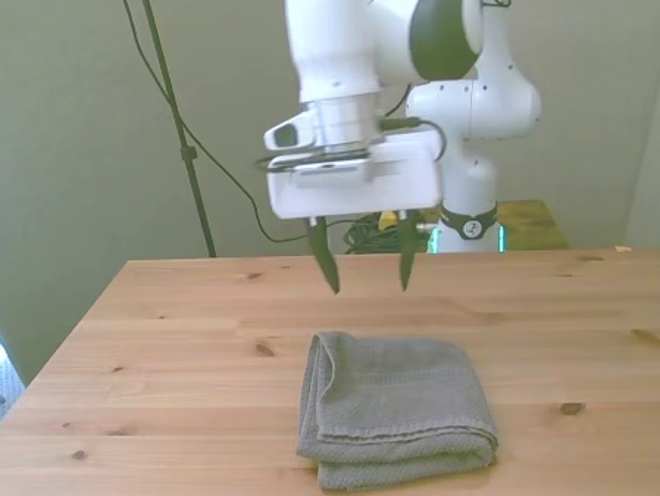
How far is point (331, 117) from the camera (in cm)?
59.8
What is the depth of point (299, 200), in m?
0.67
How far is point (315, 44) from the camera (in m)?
0.57
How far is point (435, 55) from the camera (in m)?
0.60
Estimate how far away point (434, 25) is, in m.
0.59
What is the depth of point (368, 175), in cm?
63.8
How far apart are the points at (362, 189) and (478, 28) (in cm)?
20.7
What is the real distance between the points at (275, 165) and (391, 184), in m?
0.14
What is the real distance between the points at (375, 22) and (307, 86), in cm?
10.6
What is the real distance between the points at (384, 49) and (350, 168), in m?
0.13
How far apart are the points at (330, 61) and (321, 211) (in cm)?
16.4
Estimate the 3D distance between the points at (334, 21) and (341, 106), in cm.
7.9
